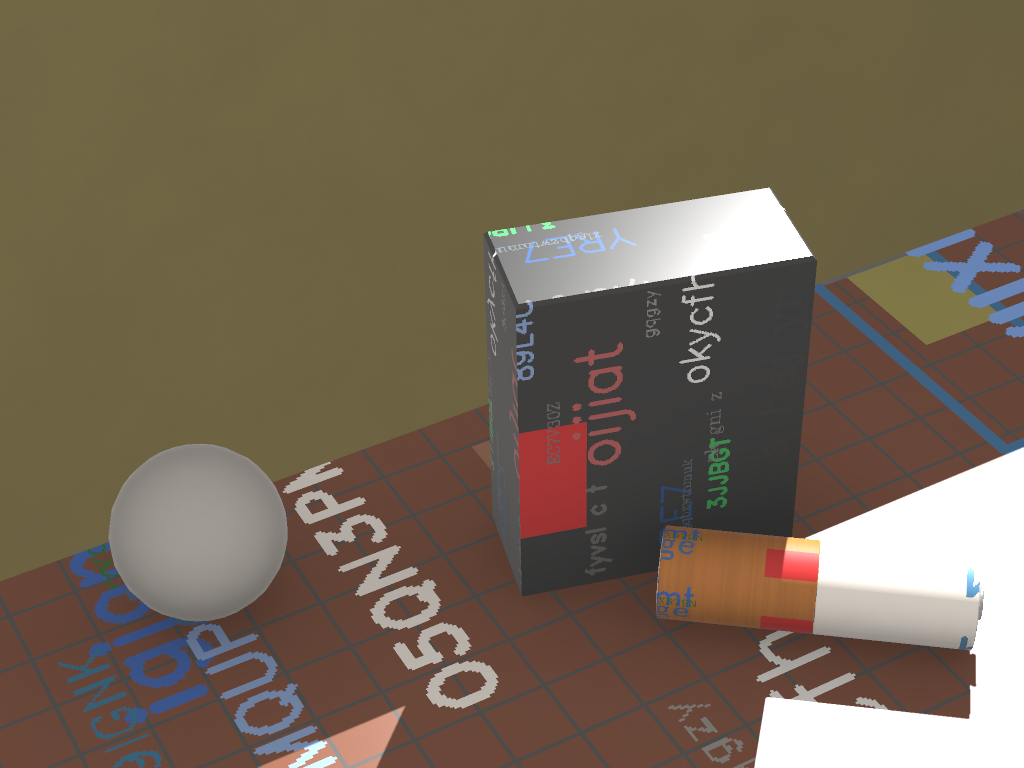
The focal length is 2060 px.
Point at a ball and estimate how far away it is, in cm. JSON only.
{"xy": [198, 532], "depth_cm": 44.6}
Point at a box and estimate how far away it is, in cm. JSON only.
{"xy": [644, 381], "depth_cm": 44.4}
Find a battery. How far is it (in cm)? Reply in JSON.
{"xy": [820, 587], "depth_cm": 45.1}
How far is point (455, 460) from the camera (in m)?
0.514
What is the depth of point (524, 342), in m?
0.429
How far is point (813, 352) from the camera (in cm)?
54.5
